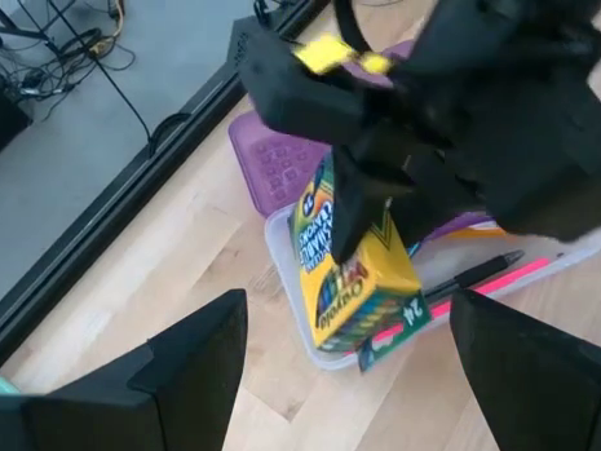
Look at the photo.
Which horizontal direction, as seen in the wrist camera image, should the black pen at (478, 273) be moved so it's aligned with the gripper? left
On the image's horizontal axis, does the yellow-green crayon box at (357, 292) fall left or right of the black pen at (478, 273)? left
